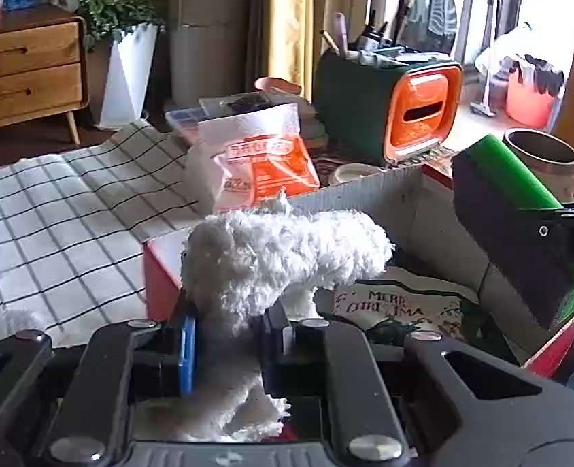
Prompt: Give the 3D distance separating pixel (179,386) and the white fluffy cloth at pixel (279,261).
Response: 1.8 in.

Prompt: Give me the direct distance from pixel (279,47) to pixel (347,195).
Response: 53.9 in.

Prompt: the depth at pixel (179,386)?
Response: 3.5 in.

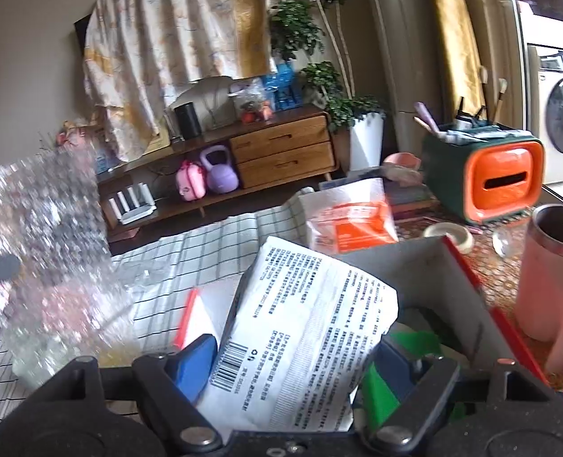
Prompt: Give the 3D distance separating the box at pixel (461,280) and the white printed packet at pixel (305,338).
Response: 8.1 in.

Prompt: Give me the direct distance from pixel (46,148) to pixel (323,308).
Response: 94.4 in.

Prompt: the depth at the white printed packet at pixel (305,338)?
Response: 4.8 in.

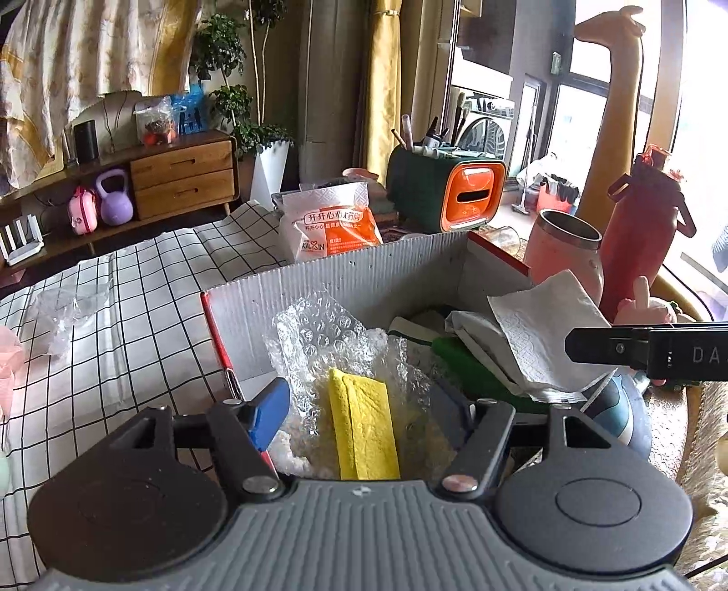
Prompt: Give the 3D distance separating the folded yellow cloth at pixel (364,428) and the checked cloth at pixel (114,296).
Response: 15.2 in.

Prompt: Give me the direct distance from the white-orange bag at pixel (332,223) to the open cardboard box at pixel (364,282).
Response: 5.4 in.

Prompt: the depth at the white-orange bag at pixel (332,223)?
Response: 16.1 in.

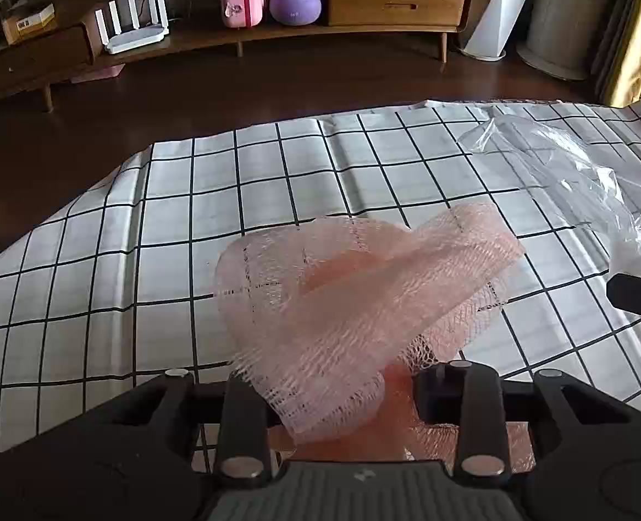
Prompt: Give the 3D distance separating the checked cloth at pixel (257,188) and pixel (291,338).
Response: 8.5 in.

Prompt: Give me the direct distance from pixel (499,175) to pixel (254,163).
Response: 7.8 in.

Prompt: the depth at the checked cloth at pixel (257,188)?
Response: 11.9 in.

